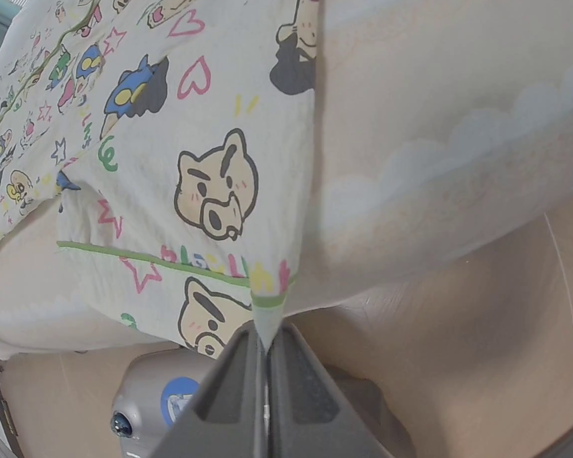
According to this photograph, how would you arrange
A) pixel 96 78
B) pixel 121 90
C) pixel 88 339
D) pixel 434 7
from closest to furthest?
pixel 434 7 < pixel 121 90 < pixel 96 78 < pixel 88 339

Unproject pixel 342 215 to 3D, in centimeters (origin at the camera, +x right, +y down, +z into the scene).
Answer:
(1.9, -0.5, 8.8)

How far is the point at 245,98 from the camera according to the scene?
86 millimetres

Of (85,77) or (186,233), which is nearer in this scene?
(186,233)

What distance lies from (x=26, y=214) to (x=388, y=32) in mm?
285

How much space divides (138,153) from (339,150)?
8.7 centimetres

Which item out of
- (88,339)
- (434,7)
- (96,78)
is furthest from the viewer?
(88,339)

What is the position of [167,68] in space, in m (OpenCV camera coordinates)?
(-0.056, -0.076, 0.100)

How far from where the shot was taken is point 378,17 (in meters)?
0.083

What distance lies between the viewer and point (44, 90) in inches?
6.65

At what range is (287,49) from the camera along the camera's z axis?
3.23 inches

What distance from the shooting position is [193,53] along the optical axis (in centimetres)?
9.5

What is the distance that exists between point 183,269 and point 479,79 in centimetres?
13.5

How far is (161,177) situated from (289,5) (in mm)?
94

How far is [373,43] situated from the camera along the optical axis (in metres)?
0.084

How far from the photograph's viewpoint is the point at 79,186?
0.357ft

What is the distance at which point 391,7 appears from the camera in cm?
8.1

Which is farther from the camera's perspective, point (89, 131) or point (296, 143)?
point (89, 131)

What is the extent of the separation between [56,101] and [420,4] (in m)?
0.275

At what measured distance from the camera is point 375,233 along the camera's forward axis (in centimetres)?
9.1

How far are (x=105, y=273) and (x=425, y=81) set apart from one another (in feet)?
0.531

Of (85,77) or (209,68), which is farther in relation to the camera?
(85,77)

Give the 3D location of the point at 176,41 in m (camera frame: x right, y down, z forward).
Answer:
(-0.054, -0.094, 0.101)
